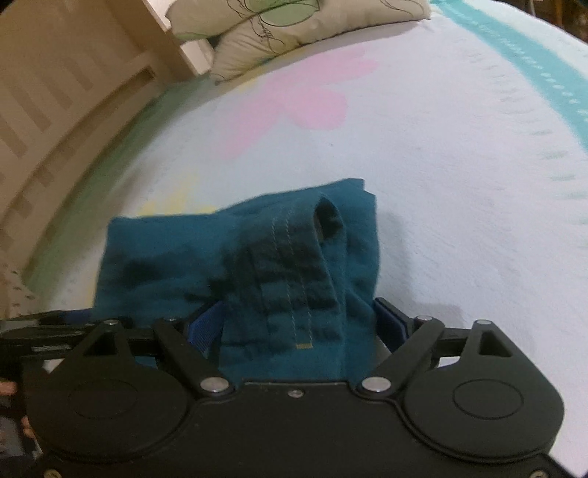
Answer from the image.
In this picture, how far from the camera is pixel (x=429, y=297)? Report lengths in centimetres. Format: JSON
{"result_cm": 13.1}
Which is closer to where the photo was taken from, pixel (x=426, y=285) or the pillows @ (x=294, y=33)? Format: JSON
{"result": "pixel (x=426, y=285)"}
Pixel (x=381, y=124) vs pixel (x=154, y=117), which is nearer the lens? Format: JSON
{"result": "pixel (x=381, y=124)"}
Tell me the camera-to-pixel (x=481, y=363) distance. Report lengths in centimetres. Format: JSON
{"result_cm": 5.9}
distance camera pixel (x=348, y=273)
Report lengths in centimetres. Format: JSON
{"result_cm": 13.3}
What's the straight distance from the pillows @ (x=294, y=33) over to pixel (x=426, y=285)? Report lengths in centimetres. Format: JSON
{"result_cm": 59.5}
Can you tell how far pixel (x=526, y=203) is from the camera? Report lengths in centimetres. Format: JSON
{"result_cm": 12.8}
